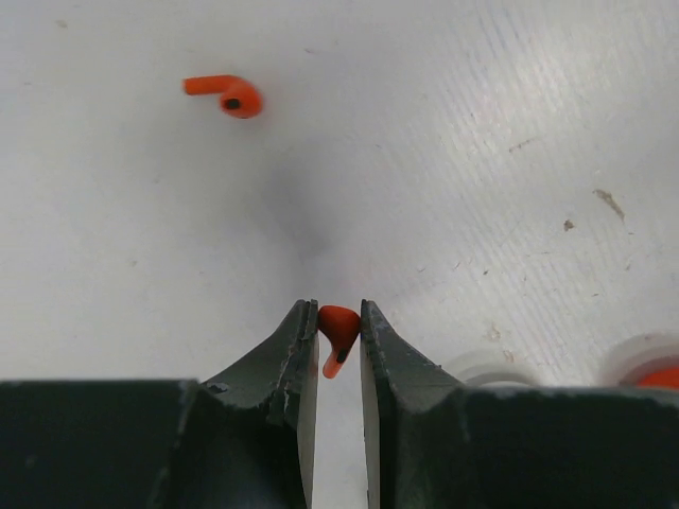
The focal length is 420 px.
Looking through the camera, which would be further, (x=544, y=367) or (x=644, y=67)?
(x=544, y=367)

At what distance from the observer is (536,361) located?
7.00 inches

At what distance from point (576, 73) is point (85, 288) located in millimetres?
224

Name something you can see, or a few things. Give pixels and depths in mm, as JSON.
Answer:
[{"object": "held red earbud", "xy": [337, 328], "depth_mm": 144}]

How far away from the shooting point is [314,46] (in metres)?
0.15

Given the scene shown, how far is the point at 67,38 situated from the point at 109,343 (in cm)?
13.6

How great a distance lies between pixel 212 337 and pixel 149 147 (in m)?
0.09

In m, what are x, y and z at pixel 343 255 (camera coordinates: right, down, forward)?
(0.001, -0.002, 0.174)

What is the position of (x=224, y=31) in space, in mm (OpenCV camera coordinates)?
(-43, -85, 153)

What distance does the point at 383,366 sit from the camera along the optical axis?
0.09m

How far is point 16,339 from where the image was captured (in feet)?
0.70

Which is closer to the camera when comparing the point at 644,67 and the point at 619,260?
the point at 644,67

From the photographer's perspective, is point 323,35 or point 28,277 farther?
point 28,277

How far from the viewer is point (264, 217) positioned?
17.4cm

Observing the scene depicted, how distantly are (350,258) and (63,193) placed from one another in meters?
0.13

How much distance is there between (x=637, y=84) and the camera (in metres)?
0.14

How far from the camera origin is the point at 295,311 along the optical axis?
129mm

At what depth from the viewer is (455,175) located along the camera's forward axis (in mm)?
158
